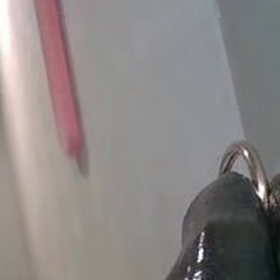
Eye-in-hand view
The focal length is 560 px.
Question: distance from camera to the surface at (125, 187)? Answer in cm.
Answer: 45.9

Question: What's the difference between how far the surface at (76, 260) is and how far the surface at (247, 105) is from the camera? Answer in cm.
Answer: 59.1

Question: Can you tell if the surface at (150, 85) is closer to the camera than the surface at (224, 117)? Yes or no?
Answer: no

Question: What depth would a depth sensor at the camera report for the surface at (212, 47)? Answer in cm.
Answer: 25.8

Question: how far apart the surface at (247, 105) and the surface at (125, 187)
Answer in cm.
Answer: 24.6

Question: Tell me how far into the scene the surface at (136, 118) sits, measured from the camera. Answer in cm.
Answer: 39.9

